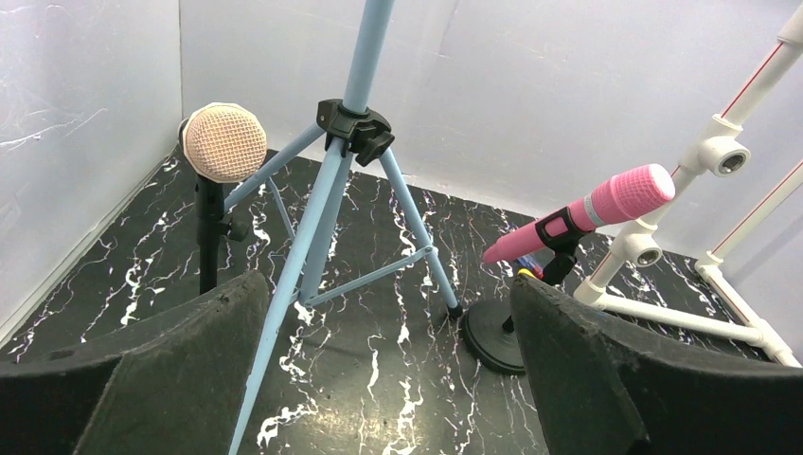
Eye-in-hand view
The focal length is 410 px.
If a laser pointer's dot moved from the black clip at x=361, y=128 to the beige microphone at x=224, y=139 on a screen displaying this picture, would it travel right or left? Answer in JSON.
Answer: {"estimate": "left"}
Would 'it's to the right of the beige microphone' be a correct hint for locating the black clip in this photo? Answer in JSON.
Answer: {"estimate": "yes"}
